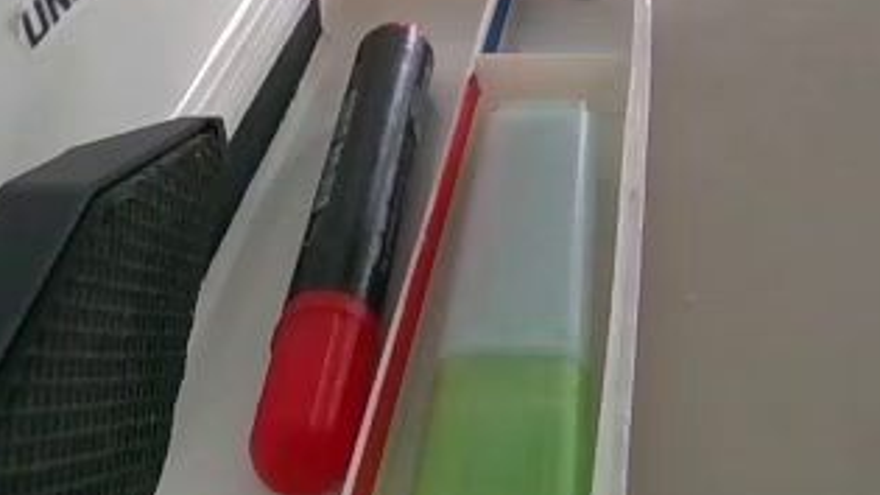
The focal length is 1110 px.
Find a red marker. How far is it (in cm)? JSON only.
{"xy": [350, 244], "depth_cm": 19.8}
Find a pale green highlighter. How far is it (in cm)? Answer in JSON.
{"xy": [518, 356], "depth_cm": 17.9}
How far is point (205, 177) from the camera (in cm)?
9.8
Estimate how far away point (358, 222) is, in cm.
20.2
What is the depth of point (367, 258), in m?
0.196
